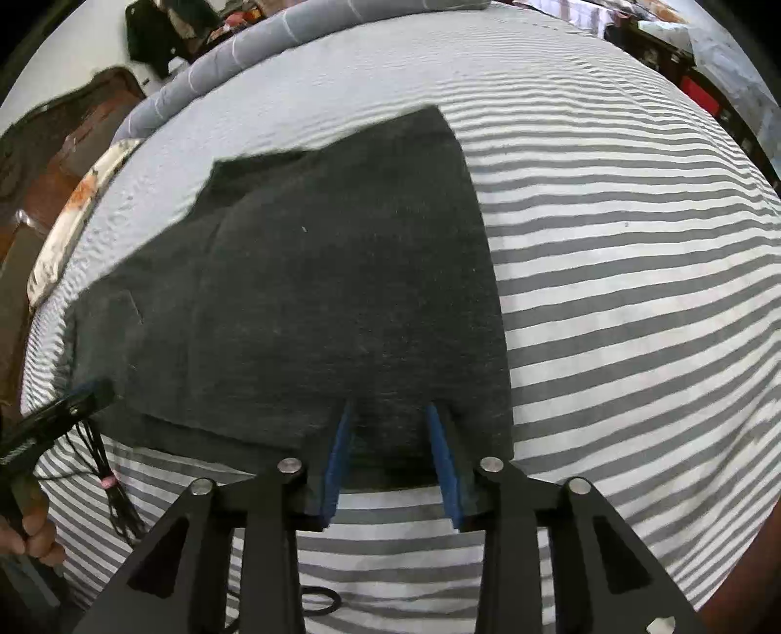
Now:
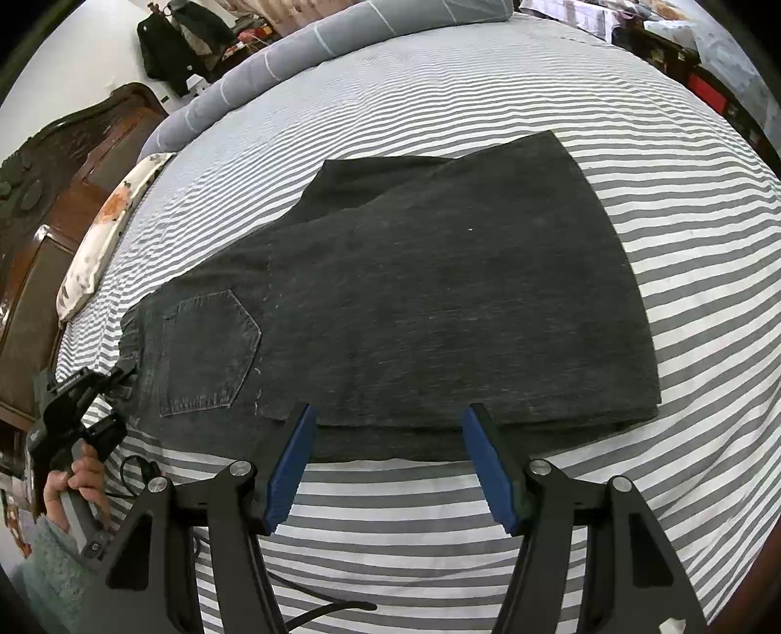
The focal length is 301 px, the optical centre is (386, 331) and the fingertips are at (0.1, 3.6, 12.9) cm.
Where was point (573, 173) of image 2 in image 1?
[447, 150]
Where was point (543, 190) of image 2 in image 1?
[394, 175]
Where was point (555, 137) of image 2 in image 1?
[440, 113]
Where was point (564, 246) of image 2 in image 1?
[395, 243]
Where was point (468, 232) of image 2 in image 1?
[300, 231]
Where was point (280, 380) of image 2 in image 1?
[144, 378]
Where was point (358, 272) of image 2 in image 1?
[201, 277]
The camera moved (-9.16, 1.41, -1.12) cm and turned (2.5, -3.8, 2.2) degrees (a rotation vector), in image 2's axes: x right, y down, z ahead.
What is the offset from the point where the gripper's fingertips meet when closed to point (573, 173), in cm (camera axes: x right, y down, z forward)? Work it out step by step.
Same point in image 1: (447, 150)
Lens distortion: too large to triangulate
Estimated depth: about 16.3 cm
Right of the camera: about 13.5 cm
Down from the camera: about -11.4 cm
Offset = (right, down, depth) - fingertips = (13.5, -11.4, 16.3) - (0.1, 3.6, 12.9) = (13.4, -15.0, 3.4) cm
Between the fingers? no
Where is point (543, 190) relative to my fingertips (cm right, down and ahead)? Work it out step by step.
Same point in image 1: (394, 175)
Lens distortion: too large to triangulate
Estimated depth: about 16.7 cm
Right of the camera: about 10.6 cm
Down from the camera: about -9.6 cm
Offset = (right, down, depth) - fingertips = (10.6, -9.6, 16.7) - (0.1, 3.6, 12.9) = (10.5, -13.2, 3.8) cm
Between the fingers? no
